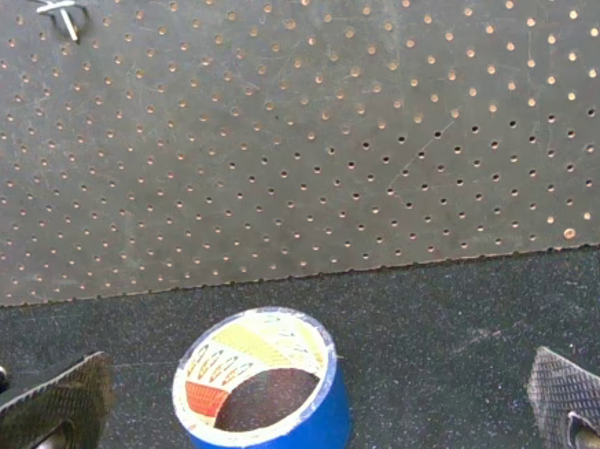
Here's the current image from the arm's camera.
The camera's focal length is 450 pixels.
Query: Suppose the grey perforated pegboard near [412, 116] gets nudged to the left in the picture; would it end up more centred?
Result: Yes.
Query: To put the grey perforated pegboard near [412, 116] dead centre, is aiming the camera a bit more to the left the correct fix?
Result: No.
